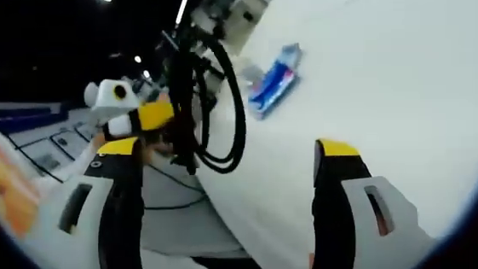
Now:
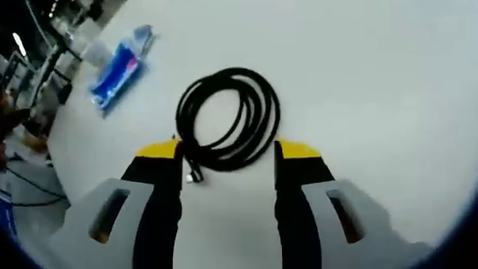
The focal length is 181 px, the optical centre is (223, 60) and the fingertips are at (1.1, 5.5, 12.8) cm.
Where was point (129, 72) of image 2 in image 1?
[286, 82]
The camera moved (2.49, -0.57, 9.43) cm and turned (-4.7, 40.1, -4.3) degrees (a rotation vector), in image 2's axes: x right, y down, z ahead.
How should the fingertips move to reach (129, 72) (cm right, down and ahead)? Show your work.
Same point in image 1: (286, 82)
Lens distortion: too large to triangulate
Depth by eye ≈ 29.6 cm
Right of the camera ≈ -17.2 cm
Down from the camera ≈ 2.2 cm
From the fingertips = (right, down, depth) − fingertips = (-17.2, 2.2, 29.6) − (1.1, 5.5, 12.8) = (-18.3, -3.3, 16.8) cm
Would the fingertips close on that exact spot? no
